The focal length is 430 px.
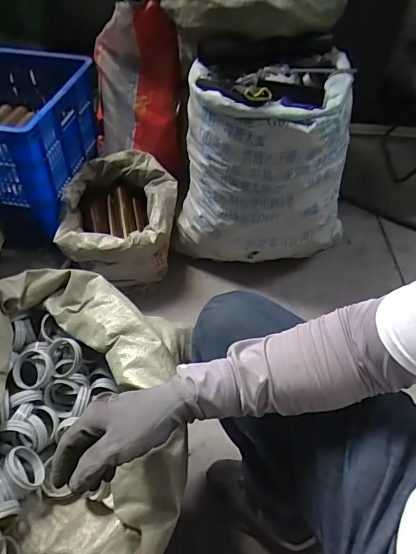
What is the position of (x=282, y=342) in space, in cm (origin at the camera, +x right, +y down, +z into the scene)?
(8.5, 7.6, 49.2)

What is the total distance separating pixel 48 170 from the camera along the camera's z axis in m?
1.136

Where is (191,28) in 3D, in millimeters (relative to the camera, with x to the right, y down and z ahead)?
(-40, -583, 1004)

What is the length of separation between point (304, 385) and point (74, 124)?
1.131 m

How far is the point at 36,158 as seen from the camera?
1.087 metres

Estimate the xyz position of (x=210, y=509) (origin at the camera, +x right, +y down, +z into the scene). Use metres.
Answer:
(0.005, 0.445, 0.817)

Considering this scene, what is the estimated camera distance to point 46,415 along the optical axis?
64.6cm

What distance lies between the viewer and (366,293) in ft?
4.123

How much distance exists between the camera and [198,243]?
1186 millimetres

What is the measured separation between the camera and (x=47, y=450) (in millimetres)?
631

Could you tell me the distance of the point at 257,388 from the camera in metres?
0.461

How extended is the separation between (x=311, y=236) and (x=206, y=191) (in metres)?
0.310

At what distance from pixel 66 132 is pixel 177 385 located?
0.993 m

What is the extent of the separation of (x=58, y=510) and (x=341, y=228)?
106.6 centimetres

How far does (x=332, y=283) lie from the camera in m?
1.244

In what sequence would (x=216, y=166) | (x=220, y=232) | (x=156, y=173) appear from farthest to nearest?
(x=156, y=173)
(x=220, y=232)
(x=216, y=166)

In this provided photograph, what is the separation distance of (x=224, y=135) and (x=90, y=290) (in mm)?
485

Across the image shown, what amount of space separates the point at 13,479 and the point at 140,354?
0.228 m

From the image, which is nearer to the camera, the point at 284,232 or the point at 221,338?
the point at 221,338

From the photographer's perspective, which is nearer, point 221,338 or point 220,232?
point 221,338

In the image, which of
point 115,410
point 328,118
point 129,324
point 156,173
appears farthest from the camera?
point 156,173

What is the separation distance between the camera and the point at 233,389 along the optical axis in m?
0.464

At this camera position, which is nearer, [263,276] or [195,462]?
[195,462]
